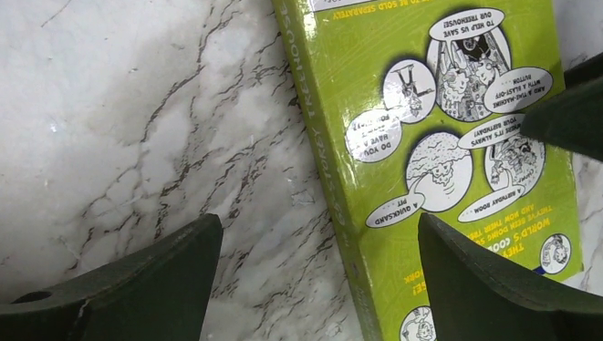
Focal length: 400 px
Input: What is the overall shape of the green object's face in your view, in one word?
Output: Rectangular
Input: between the green book near (421, 131) and point (597, 183) which is further from camera
Output: point (597, 183)
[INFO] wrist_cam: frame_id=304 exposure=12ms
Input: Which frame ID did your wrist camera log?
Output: Frame 304
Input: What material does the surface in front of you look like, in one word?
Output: Marble
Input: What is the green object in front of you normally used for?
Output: Reading
Input: Please compare point (446, 263) and point (418, 49) and say which is nearer to the camera.
Output: point (446, 263)
